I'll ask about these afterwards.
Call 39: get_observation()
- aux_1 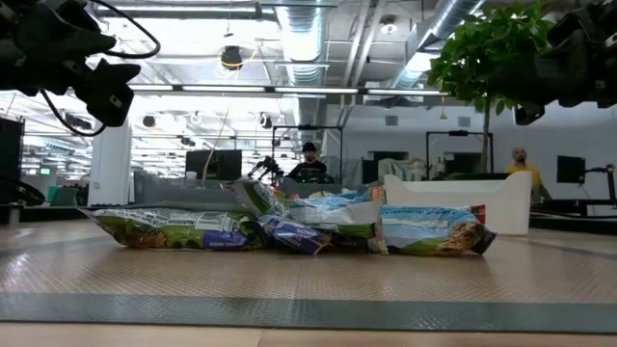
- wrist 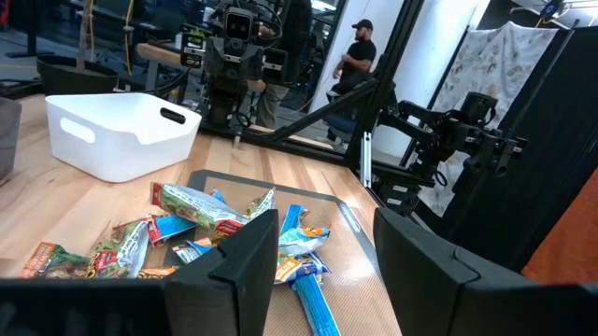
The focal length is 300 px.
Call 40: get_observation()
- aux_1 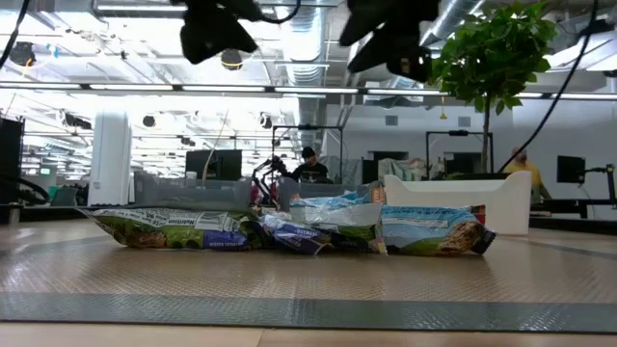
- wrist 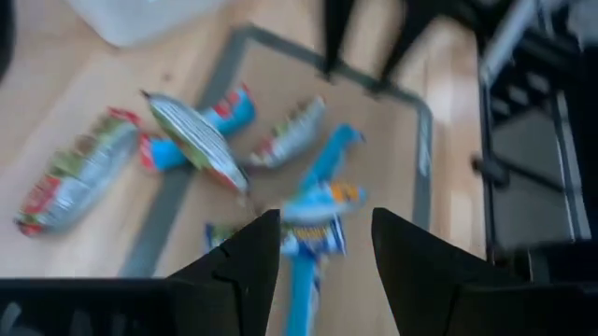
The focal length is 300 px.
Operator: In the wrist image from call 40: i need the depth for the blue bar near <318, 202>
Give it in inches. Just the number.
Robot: 11.3
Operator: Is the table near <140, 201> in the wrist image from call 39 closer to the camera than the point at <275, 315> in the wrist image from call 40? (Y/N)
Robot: N
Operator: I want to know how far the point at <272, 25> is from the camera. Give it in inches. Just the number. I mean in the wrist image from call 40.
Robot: 15.7
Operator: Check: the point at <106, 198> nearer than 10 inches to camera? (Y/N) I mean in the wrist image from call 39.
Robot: N
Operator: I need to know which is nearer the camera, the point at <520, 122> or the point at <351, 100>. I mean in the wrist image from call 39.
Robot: point at <351, 100>
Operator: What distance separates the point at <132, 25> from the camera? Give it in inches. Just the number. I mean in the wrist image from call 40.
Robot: 11.7
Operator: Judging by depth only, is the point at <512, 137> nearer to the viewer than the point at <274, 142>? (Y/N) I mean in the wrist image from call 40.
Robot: N
